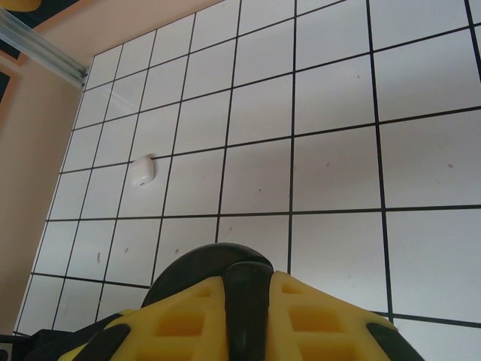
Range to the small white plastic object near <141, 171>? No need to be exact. 47cm
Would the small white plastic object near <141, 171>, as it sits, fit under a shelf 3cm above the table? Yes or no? yes
